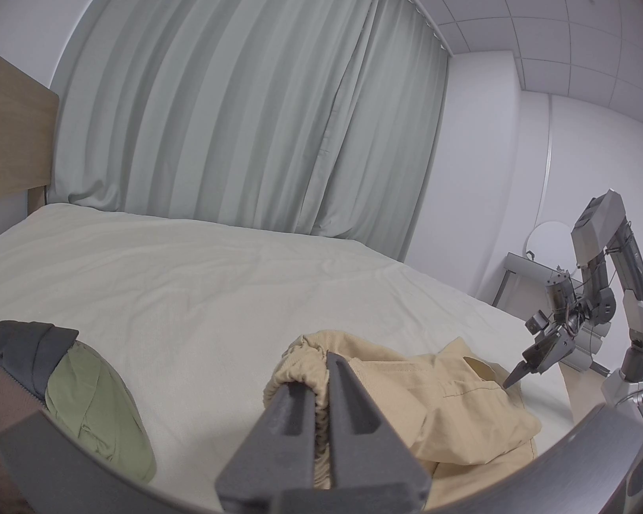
If you stretched a string from the point at (235,127) straight to the point at (503,223), how long would it be? Report lengths in meters.

2.62 m

The point at (235,127) or the point at (358,120), which one's closer?

The point at (235,127)

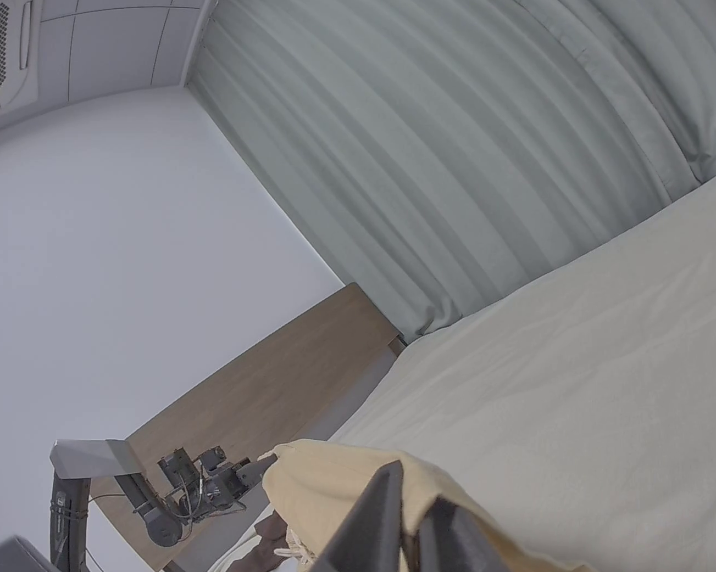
If you stretched a string from the point at (397,402) straight to the point at (445,325), how long would it be? Report lengths in meters.

0.59 m

The point at (397,402) or the point at (254,408), which one's closer?

The point at (397,402)

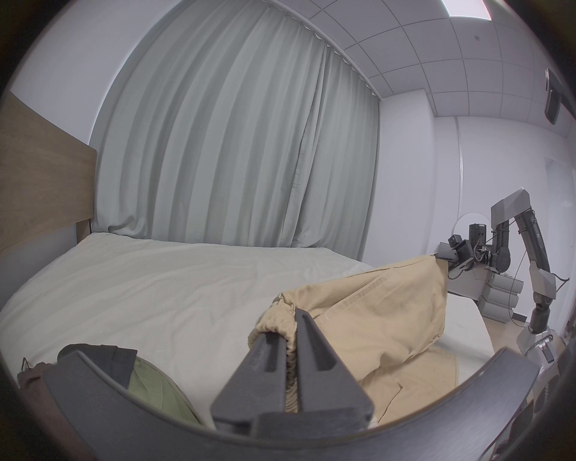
If you stretched a string from the point at (217,291) straight to the point at (250,147), how long would it be? Report lengths in meters.

0.99 m

The point at (250,147) or the point at (289,174), which one's closer?

The point at (250,147)

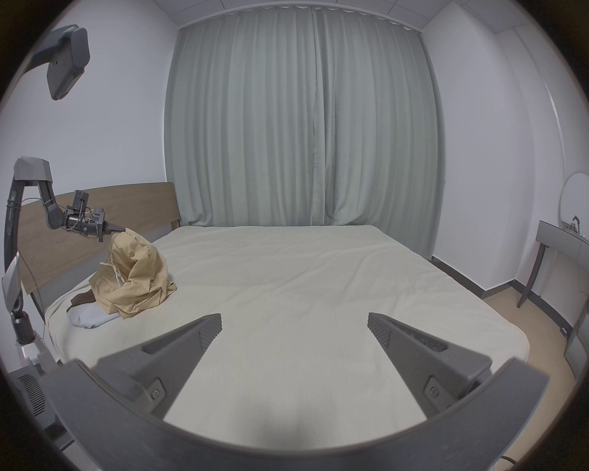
If you stretched a string from the point at (301,131) straight to the point at (427,302), how long would it be? Report lengths in meters.

1.45 m

The point at (172,193) or the point at (427,302), which one's closer?

The point at (427,302)

